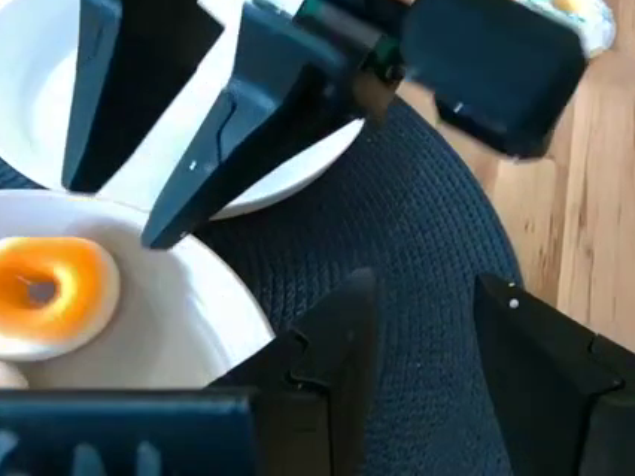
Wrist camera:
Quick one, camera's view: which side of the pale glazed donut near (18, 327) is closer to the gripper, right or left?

right

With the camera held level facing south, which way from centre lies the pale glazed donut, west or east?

east

